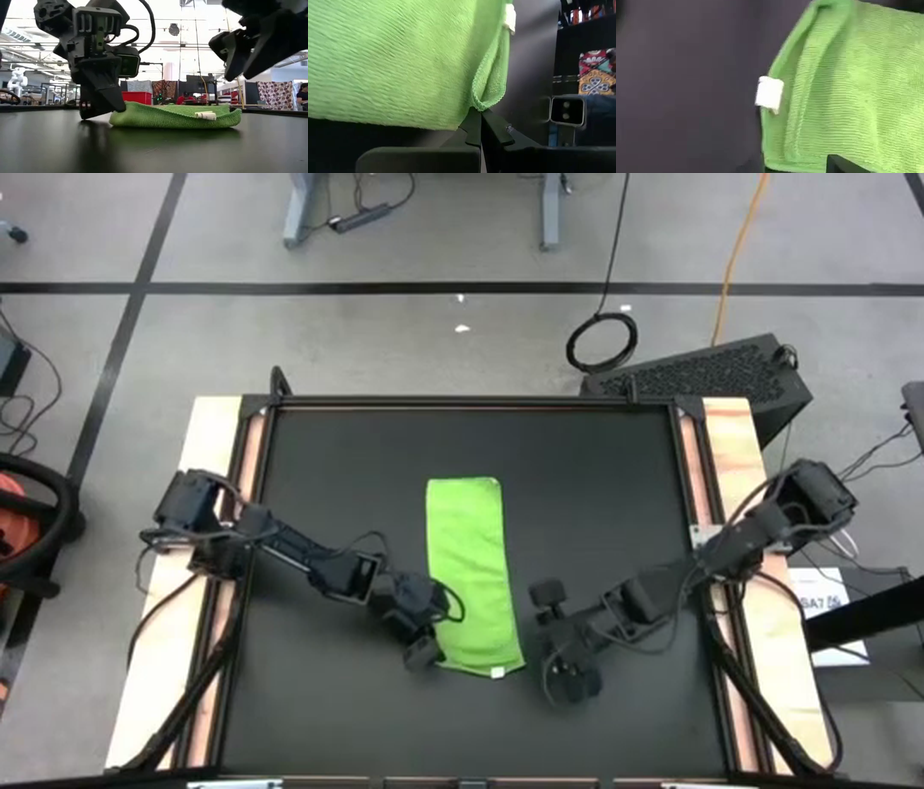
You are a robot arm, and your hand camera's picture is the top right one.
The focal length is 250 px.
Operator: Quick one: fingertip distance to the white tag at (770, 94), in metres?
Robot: Close to 0.082 metres.
